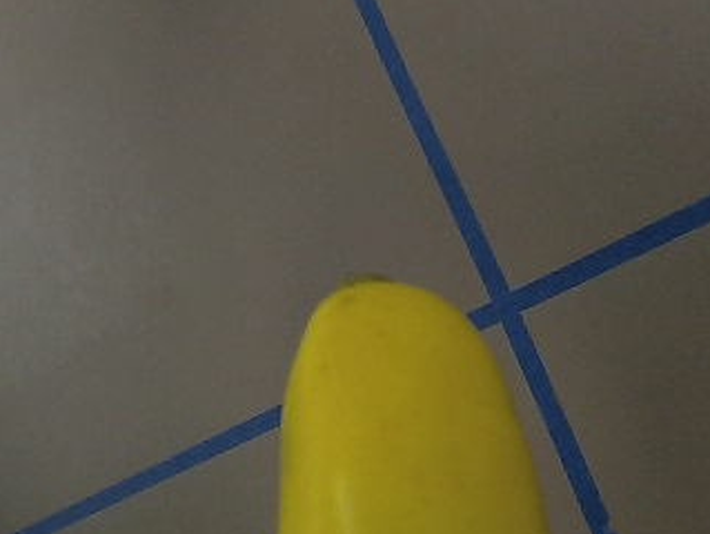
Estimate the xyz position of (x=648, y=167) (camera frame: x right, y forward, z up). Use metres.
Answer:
(0.123, 0.435, 0.042)

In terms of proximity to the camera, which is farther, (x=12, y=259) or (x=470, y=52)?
(x=12, y=259)

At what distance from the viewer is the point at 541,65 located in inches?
18.15

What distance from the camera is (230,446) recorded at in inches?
21.04

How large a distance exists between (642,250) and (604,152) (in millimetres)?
46

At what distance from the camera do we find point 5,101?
0.63 meters

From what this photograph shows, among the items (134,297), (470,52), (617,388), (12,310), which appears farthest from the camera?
(12,310)

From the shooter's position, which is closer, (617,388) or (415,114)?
(617,388)

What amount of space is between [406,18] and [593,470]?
0.745ft

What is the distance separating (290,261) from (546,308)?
0.14m

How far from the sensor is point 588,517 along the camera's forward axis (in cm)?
44.0

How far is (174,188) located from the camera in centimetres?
56.3

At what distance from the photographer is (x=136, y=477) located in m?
0.56

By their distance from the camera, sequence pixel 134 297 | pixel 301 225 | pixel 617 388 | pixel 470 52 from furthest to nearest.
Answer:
pixel 134 297 > pixel 301 225 > pixel 470 52 > pixel 617 388

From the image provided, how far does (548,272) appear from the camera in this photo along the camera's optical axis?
454 mm

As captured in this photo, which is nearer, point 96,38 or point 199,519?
point 199,519

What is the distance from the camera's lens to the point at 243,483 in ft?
1.74

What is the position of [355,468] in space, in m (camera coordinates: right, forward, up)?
(0.000, 0.141, -0.028)

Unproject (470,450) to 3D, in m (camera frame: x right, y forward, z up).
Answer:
(0.016, 0.143, -0.025)

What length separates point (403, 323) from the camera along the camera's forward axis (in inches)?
6.32

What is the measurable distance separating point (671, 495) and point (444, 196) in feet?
0.54

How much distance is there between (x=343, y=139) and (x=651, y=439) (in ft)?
0.67

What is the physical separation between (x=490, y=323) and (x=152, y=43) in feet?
0.84
